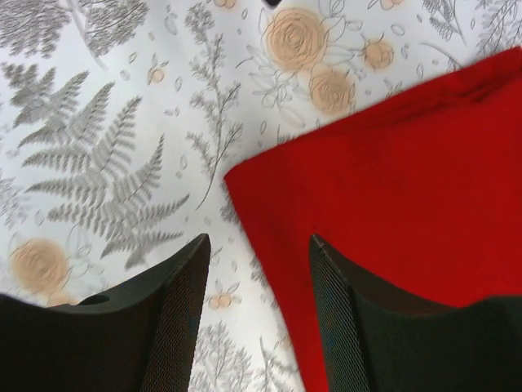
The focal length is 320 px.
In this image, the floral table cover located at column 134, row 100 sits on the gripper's left.
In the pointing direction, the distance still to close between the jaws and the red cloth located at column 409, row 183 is 2.8 inches.
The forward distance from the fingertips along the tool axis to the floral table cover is 4.1 inches.
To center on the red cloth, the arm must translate right.
